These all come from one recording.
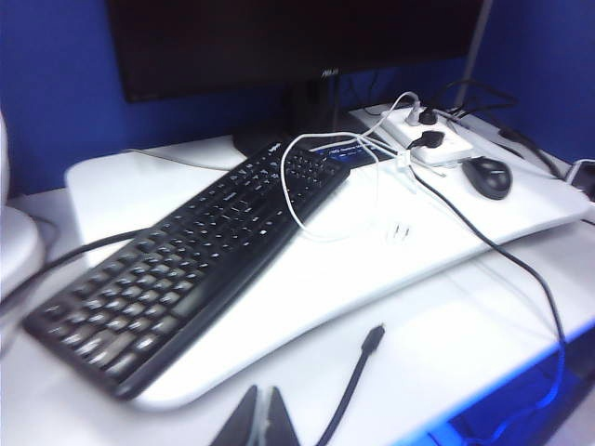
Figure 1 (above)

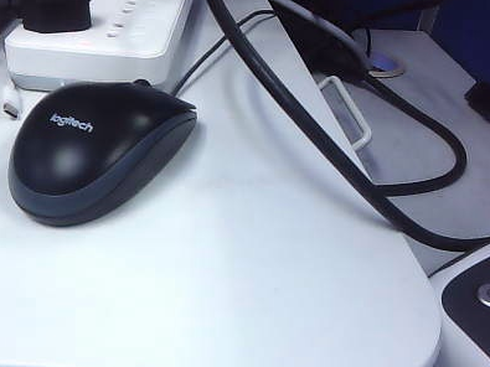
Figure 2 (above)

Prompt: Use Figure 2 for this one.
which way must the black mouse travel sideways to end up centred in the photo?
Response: right

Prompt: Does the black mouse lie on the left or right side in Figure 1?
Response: right

